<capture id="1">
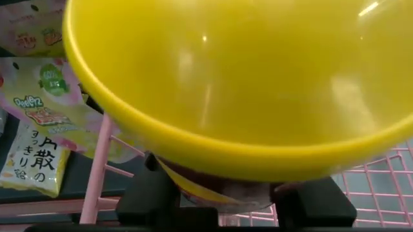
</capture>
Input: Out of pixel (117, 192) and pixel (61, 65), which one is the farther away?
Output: Depth comparison of pixel (117, 192) and pixel (61, 65): the farther is pixel (117, 192).
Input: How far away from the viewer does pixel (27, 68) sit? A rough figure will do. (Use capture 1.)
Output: Seen from the camera, pixel (27, 68) lies at a depth of 9 inches.
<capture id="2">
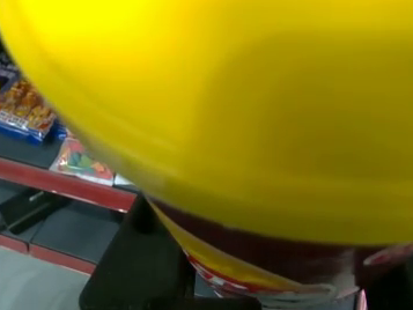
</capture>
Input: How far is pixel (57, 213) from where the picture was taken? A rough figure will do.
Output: The photo places pixel (57, 213) at a depth of 45 inches.
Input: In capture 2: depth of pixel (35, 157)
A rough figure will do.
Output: The camera depth at pixel (35, 157) is 30 inches.
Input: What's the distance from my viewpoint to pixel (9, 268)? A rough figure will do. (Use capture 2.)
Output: The camera is separated from pixel (9, 268) by 45 inches.
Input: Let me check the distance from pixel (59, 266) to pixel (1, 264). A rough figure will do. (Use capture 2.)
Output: The actual distance between pixel (59, 266) and pixel (1, 264) is close to 7 inches.
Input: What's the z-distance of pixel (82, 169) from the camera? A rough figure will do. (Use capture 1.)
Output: Pixel (82, 169) is at a depth of 15 inches.
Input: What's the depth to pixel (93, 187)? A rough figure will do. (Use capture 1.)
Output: Seen from the camera, pixel (93, 187) lies at a depth of 5 inches.
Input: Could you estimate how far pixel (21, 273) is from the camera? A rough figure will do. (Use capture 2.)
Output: Seen from the camera, pixel (21, 273) lies at a depth of 44 inches.
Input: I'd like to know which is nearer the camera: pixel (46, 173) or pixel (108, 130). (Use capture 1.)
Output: Measured from the camera, the closer of pixel (46, 173) and pixel (108, 130) is pixel (108, 130).
